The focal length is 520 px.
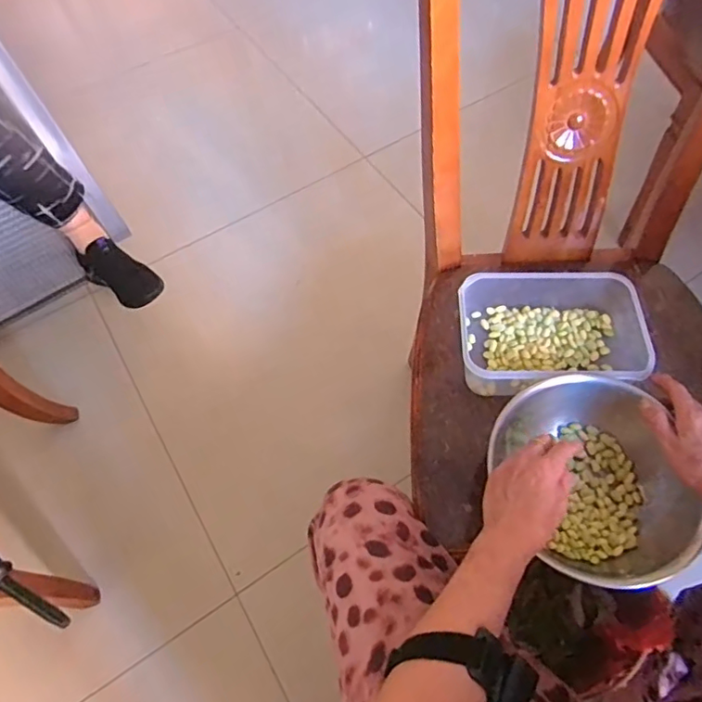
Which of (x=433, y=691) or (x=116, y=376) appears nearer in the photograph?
(x=433, y=691)

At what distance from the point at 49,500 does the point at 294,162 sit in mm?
1089

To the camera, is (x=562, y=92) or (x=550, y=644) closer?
(x=562, y=92)

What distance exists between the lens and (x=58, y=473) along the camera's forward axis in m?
1.12

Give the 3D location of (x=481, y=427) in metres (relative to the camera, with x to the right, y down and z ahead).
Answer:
(0.161, 0.093, 0.635)

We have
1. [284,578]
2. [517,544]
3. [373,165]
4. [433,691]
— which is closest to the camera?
[433,691]

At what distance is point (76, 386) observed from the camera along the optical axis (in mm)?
1235

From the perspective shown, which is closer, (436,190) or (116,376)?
(436,190)

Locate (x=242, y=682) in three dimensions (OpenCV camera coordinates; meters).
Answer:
(-0.181, 0.560, 0.903)

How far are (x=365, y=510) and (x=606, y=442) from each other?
0.29 metres

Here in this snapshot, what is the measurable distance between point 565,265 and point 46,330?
1202 millimetres

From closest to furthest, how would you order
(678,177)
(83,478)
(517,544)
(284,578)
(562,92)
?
(517,544) → (562,92) → (678,177) → (284,578) → (83,478)

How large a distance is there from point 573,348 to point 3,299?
3.957 feet

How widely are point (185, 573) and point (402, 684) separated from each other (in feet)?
2.48

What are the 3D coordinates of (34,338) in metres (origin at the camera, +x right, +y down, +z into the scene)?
(-0.767, -0.030, 1.320)

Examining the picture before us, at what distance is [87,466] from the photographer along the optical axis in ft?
3.70

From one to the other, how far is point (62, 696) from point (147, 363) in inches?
25.19

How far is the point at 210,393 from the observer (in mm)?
1179

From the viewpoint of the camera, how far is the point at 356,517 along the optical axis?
54.3 cm

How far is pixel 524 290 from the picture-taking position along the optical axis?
0.69 m

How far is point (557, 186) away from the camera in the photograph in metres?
0.69

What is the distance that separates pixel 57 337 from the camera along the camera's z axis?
1.31 meters

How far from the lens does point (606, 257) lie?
30.03 inches
